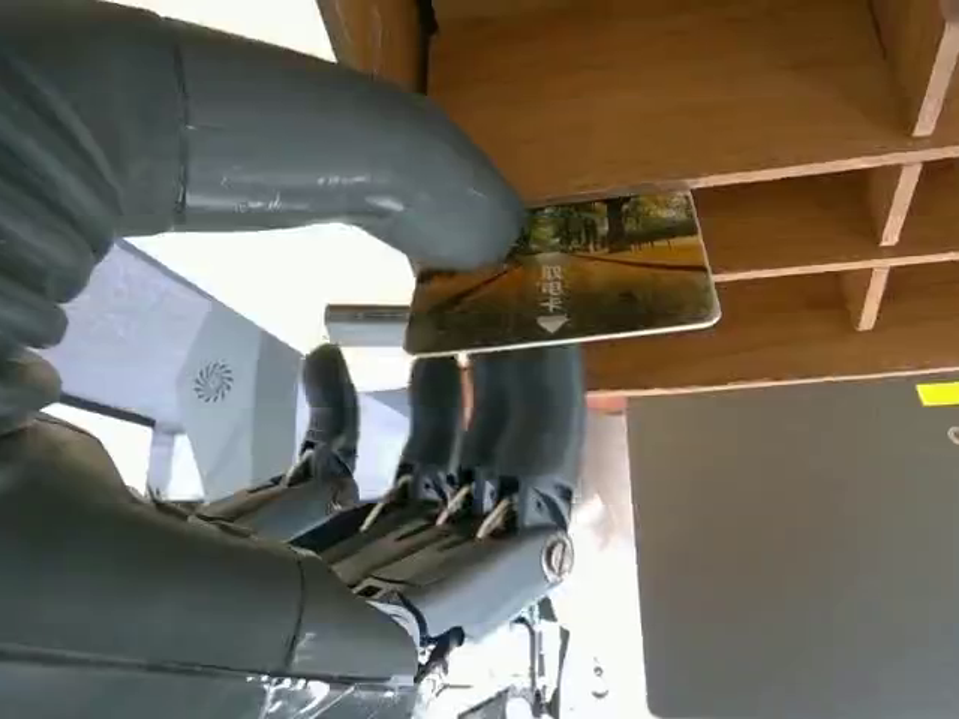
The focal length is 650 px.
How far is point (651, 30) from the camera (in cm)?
15.5
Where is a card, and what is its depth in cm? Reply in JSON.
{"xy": [604, 276], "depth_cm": 11.8}
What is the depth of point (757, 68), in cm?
14.0
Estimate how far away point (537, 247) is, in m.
0.127
